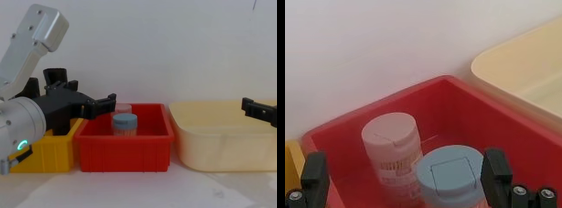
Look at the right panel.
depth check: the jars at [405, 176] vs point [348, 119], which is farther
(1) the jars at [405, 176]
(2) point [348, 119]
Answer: (2)
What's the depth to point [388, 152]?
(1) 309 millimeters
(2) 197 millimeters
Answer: (1)
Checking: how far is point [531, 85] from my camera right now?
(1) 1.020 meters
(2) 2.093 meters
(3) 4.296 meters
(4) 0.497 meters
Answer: (4)
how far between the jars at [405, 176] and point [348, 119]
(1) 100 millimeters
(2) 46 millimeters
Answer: (1)
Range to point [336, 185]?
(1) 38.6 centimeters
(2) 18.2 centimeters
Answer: (1)
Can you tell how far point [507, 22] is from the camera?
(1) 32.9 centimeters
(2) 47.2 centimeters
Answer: (2)
